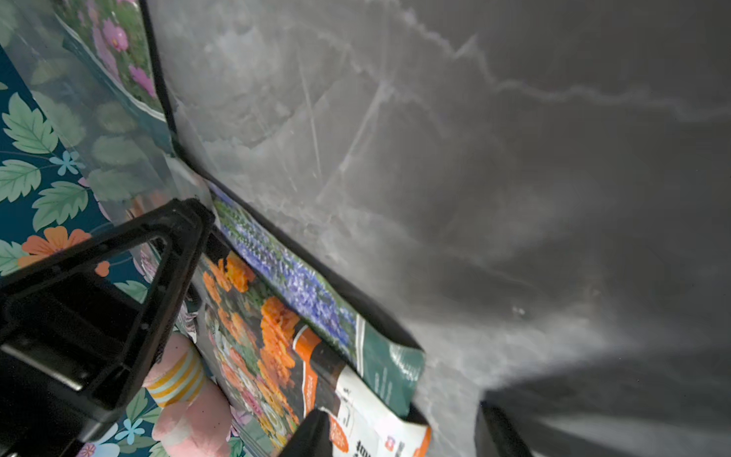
lens-to-spot at pixel (364, 301) distance: 12 cm.
the spot at pixel (506, 277) depth value: 7 cm.
farther item, the spot at pixel (7, 183) vs the spot at pixel (611, 429): The spot at pixel (7, 183).
the spot at pixel (557, 149) distance from viewpoint: 5 cm.
point-to-point distance the spot at pixel (506, 277)–the spot at pixel (123, 60): 17 cm.
